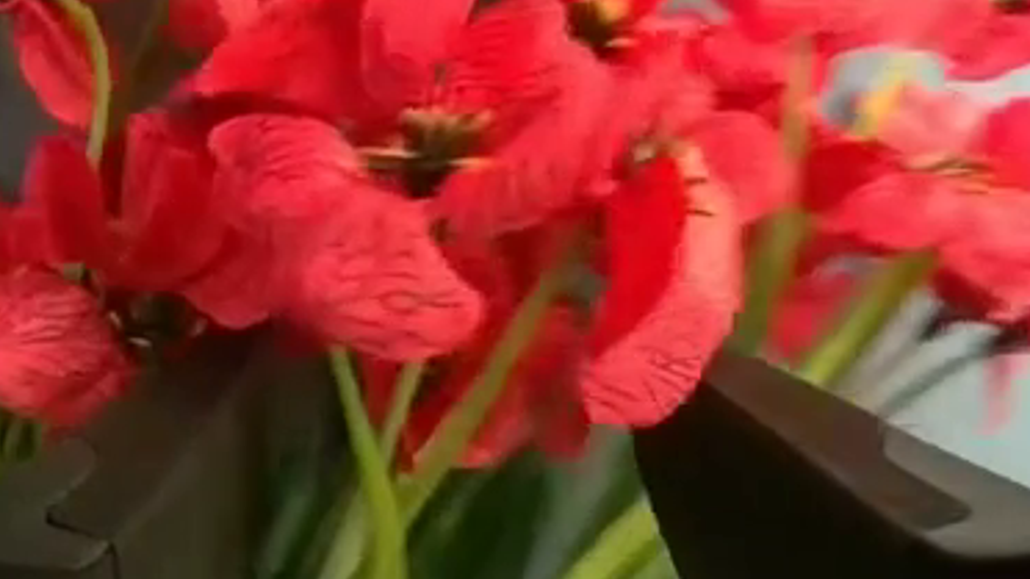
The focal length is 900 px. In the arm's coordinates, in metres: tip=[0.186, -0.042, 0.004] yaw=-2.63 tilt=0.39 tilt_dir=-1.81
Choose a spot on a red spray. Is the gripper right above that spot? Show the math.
Red spray: pixel (333, 242)
Going straight down, the gripper lands at: (472, 356)
Error right in the image ≈ -0.023 m
Error up in the image ≈ 0.018 m
Image right, in the arm's axes = (cos(yaw), sin(yaw)) = (cos(-2.63), sin(-2.63)) = (-0.872, -0.490)
Image up, in the arm's axes = (-sin(yaw), cos(yaw)) = (0.490, -0.872)
Move = error right * image right + error up * image up = -0.023 * (-0.872, -0.490) + 0.018 * (0.490, -0.872) = (0.029, -0.004) m
Target = tip + move = (0.186, -0.042) + (0.029, -0.004) = (0.215, -0.046) m
Distance to move = sqrt(0.029^2 + (-0.004)^2) = 0.029 m
Lined up (within 0.02 m)? 0.029 >= 0.02, so no
